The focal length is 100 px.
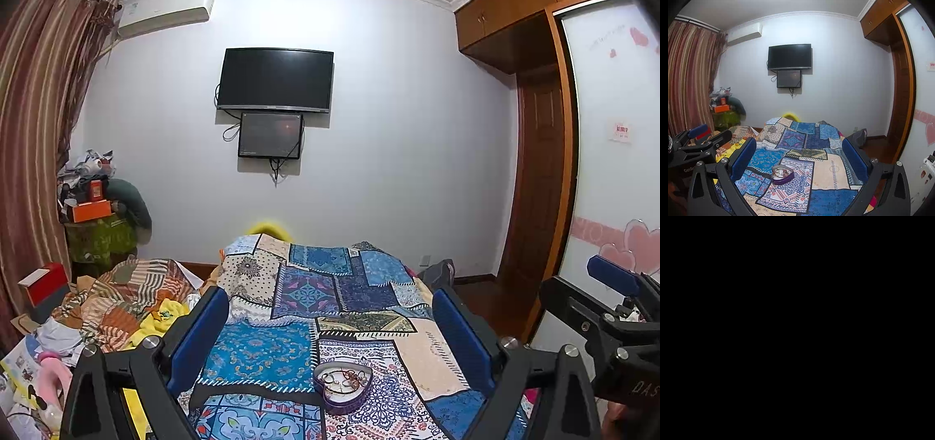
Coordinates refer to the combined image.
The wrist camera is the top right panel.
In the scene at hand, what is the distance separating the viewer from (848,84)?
1.55m

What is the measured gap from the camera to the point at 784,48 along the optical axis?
1.49 meters

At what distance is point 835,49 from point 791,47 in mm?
756

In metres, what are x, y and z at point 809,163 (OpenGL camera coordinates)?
(0.059, -0.283, -0.487)

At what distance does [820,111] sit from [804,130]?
2.558 feet

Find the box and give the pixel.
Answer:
[783, 175]

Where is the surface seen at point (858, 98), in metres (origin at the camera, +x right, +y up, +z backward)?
(1.048, 0.210, -1.574)

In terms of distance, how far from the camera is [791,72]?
156.4 cm

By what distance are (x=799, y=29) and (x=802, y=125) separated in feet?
5.46

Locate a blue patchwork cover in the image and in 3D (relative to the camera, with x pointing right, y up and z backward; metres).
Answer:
(818, 166), at (0.103, -0.292, -0.468)

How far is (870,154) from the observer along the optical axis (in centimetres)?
125.3

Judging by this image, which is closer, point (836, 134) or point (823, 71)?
point (836, 134)

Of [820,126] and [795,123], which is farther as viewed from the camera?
[795,123]

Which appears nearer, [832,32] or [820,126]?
[820,126]

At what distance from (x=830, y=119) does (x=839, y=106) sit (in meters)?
0.28

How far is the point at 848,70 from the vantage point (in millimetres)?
1499

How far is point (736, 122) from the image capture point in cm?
172.0

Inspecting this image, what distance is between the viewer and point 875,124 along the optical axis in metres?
1.63

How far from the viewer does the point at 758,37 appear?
154.5 cm
